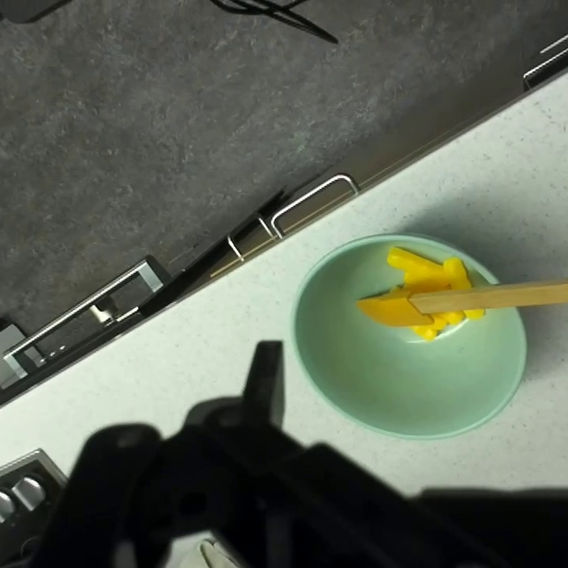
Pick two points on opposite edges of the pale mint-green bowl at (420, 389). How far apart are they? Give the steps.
Real span ≈ 16.2 cm
Edges: (294, 307), (524, 365)
Span in the image = √((524 − 294)² + (365 − 307)²) = 237 px
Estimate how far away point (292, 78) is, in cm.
126.2
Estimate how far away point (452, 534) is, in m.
0.076
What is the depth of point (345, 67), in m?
1.224
